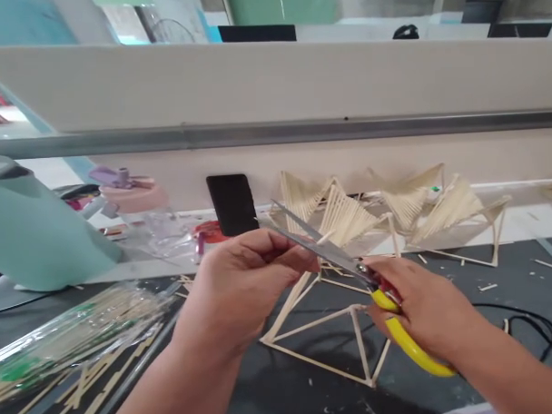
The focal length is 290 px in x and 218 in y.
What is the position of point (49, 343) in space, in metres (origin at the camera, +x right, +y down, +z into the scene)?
(-0.275, 0.229, 0.414)

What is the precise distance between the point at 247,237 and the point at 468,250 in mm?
463

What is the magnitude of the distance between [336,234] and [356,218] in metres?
0.05

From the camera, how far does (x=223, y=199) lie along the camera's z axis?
24.81 inches

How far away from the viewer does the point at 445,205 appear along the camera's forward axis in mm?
471

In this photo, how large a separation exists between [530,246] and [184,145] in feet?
2.15

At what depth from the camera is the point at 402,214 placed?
0.55 metres

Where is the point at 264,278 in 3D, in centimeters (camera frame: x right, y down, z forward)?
(-0.7, 6.3, 19.0)

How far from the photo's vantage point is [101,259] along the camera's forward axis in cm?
58.4

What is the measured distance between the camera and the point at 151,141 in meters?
0.51

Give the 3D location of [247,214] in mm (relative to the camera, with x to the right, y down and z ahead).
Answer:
(-53, 23, 630)

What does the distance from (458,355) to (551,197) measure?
2.335 ft

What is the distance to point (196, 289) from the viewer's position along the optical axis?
0.20 m

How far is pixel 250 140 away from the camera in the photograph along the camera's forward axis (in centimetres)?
55.9

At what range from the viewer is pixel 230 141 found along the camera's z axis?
1.760ft

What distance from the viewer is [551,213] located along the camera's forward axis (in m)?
0.53

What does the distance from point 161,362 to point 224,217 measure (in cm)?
45.7
